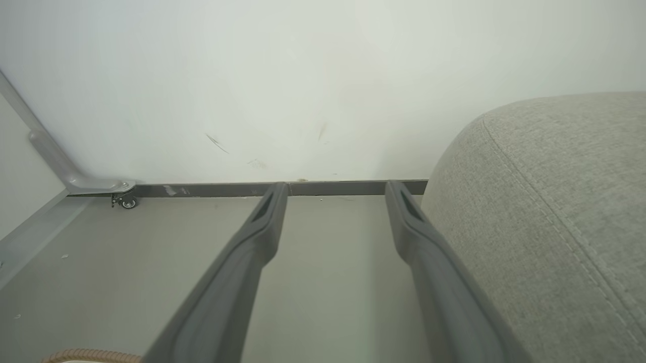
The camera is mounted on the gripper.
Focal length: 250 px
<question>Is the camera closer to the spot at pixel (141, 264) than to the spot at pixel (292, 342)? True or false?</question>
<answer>False</answer>
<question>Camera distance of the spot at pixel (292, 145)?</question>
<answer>~0.602 m</answer>
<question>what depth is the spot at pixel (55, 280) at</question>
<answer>~0.565 m</answer>
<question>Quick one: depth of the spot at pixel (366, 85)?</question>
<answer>~0.493 m</answer>
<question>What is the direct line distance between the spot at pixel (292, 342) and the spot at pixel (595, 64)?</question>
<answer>~0.730 m</answer>
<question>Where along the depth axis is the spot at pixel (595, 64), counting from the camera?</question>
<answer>~0.416 m</answer>
